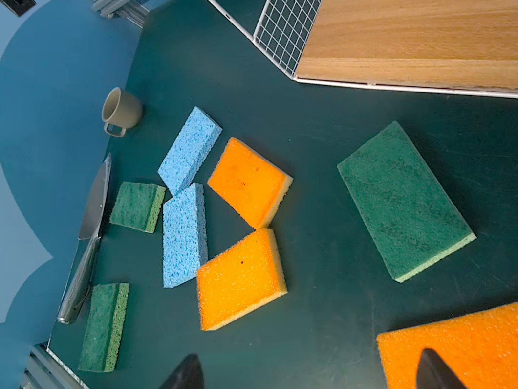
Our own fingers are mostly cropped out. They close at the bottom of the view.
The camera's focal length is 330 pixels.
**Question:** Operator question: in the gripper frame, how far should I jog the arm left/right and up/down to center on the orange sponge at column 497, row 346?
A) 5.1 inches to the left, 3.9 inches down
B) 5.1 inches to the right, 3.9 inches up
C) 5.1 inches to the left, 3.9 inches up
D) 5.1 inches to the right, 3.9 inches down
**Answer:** D

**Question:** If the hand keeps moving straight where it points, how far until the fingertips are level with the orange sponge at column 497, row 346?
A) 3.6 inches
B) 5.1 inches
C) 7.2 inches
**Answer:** A

